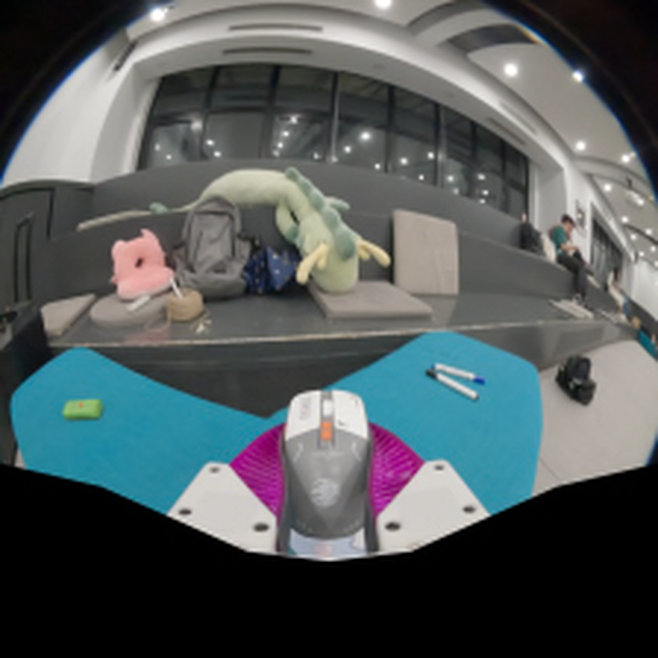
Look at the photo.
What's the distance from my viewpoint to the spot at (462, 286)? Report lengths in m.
Approx. 1.58 meters.
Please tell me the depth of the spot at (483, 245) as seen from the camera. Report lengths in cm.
Approx. 153 centimeters.
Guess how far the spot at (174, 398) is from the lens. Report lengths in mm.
Approx. 432 millimeters.
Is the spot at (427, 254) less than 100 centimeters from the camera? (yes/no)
No.
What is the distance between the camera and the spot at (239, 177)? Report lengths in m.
Approx. 1.09 meters.
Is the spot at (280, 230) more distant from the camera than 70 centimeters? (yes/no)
Yes.
